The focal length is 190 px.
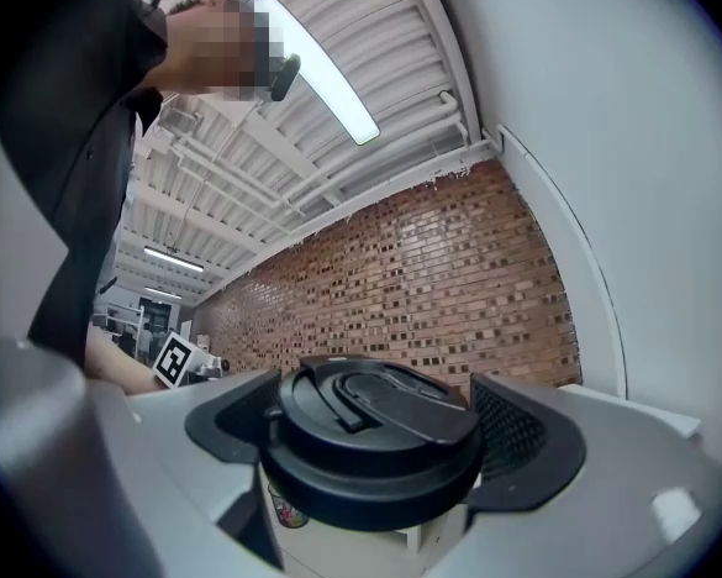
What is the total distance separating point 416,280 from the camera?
1.300 m

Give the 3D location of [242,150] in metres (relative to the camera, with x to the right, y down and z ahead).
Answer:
(-1.235, -1.393, 1.485)

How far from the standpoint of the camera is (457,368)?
3.283 ft

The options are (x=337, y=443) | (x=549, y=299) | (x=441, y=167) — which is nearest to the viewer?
(x=337, y=443)

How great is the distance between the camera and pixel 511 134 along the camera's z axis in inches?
29.27

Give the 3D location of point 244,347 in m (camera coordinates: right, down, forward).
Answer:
(-1.647, 0.833, 2.414)

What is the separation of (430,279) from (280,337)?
65.84 inches

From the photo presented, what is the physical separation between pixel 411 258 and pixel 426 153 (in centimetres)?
124.2

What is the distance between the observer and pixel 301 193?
6.287 ft

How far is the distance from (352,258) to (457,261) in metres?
0.907

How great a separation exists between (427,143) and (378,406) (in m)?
2.187

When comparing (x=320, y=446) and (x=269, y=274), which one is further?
(x=269, y=274)

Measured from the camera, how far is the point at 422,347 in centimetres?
115.4

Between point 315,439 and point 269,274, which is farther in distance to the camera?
point 269,274

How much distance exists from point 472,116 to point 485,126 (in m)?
0.146

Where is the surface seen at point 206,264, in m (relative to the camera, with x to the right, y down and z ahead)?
(-3.326, -0.486, 3.447)

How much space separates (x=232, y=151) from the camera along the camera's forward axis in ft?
4.840

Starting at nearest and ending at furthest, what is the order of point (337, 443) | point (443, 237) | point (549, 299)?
point (337, 443)
point (549, 299)
point (443, 237)

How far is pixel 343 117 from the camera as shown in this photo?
0.988 meters

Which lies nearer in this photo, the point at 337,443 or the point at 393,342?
the point at 337,443

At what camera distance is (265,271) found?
2587mm

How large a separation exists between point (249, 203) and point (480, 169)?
8.627ft

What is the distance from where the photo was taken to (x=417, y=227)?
1404mm
